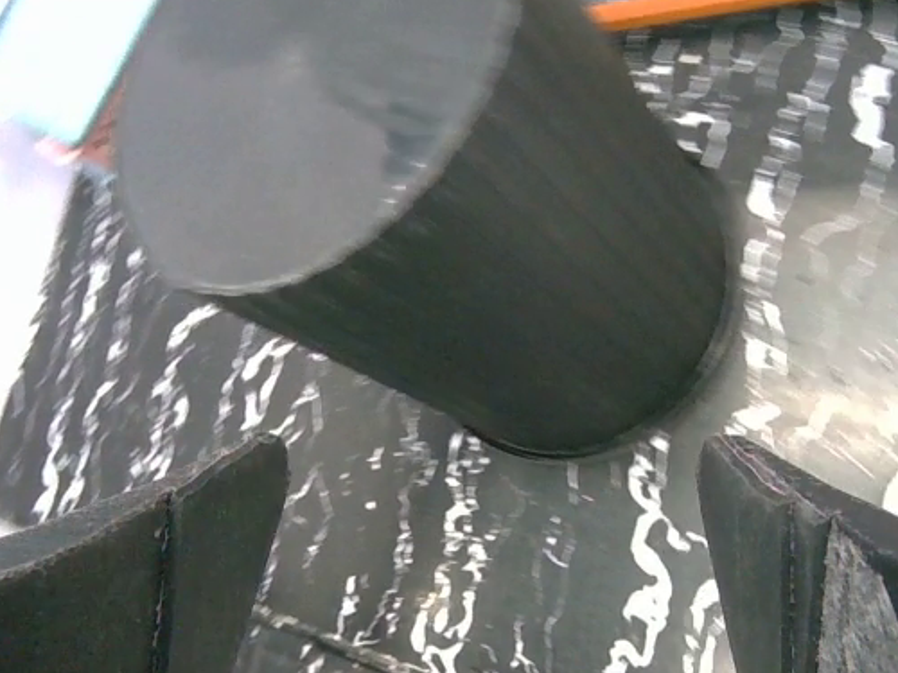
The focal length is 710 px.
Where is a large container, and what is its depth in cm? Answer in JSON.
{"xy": [390, 149], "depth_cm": 21.2}
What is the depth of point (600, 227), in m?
0.275
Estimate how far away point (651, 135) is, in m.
0.304
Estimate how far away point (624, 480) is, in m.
0.438
